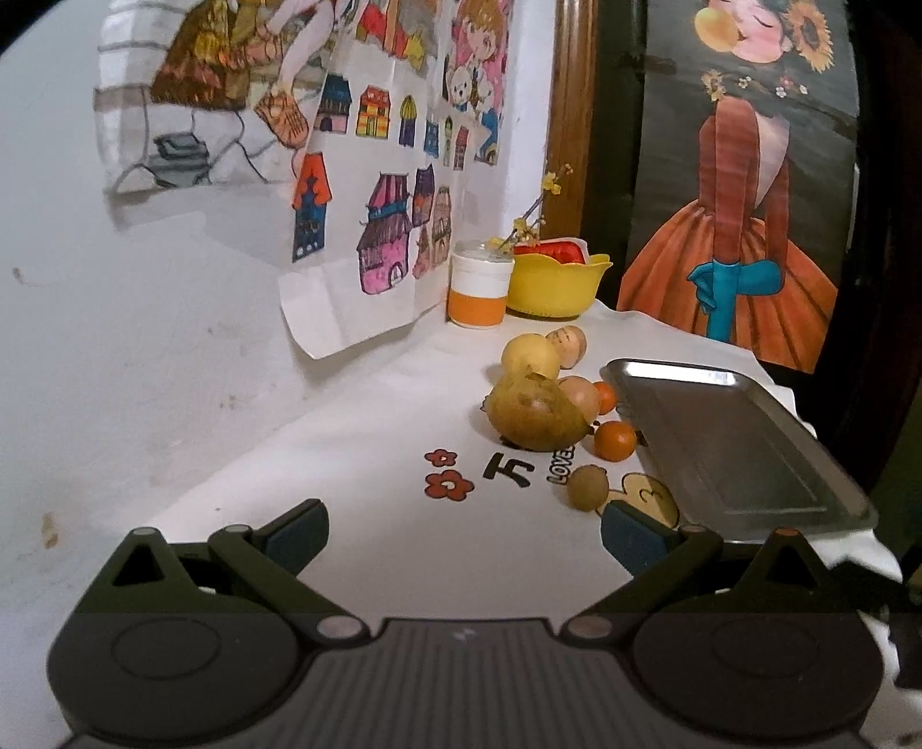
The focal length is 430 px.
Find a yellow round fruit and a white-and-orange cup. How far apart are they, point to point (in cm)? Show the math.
Yellow round fruit: pixel (531, 356), depth ≈ 36.7 cm
White-and-orange cup: pixel (480, 291), depth ≈ 53.9 cm
Offset in the image plane ≈ 10.8 cm
Depth offset = 53.9 - 36.7 = 17.2 cm
Straight-line distance = sqrt(offset in the image plane^2 + depth offset^2) = sqrt(10.8^2 + 17.2^2) = 20.3 cm
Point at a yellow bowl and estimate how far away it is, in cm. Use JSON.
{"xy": [559, 286], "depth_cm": 58.4}
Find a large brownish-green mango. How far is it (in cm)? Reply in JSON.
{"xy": [536, 418], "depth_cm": 28.8}
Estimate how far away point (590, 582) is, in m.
0.200
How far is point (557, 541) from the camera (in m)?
0.226
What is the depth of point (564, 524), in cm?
24.0
